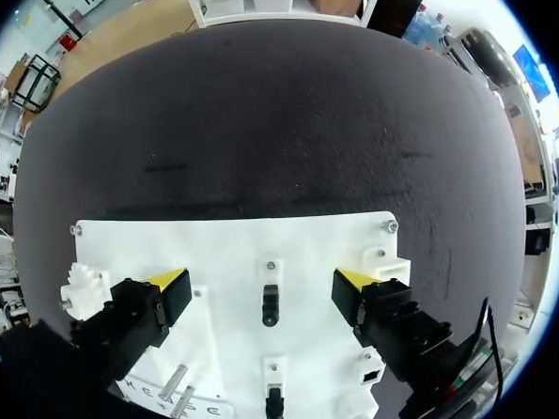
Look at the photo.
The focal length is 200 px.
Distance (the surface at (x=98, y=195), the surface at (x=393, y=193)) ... 259mm
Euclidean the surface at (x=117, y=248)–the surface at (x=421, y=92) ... 328mm
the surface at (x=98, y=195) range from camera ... 129mm
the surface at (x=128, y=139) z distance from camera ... 133mm
